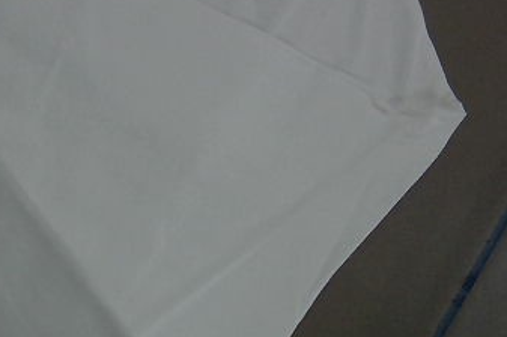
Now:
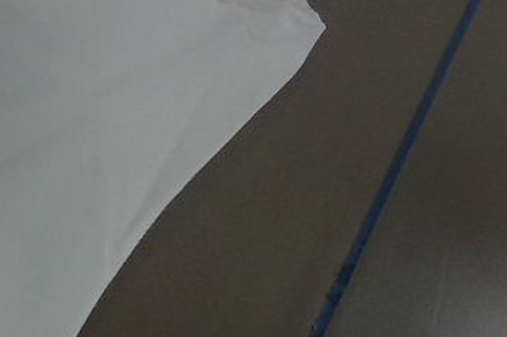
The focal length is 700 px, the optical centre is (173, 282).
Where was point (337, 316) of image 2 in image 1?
[460, 315]
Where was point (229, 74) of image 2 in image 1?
[387, 166]
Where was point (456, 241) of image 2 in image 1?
out of view
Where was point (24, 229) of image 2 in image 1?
[249, 299]
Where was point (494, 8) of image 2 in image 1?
out of view
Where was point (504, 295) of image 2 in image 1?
out of view
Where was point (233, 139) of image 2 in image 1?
[387, 205]
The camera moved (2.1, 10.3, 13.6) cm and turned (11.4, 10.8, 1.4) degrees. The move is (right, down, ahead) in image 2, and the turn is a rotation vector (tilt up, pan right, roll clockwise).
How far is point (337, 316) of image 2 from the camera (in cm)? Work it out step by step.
Same point in image 1: (460, 315)
Lens distortion: small
Corrected for the turn = (460, 315) rotated by (-11.4, -10.8, -1.4) degrees = (323, 447)
Shift in y = 447 - 316 = 131 px
Pixels from centre = 447 - 282 = 165 px
Depth = (focal length * move down - pixels from centre * move ahead) / shift = (700 * 10.3 - 165 * 13.6) / 131 = (7210 - 2244) / 131 = 4966 / 131 = 37.9 cm
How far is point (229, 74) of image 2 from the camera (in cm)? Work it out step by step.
Same point in image 1: (387, 166)
Lens distortion: small
Corrected for the turn = (387, 166) rotated by (-11.4, -10.8, -1.4) degrees = (246, 305)
Shift in y = 305 - 74 = 231 px
Pixels from centre = 305 - 282 = 23 px
Depth = (focal length * move down - pixels from centre * move ahead) / shift = (700 * 10.3 - 23 * 13.6) / 231 = (7210 - 312.8) / 231 = 6897.2 / 231 = 29.9 cm
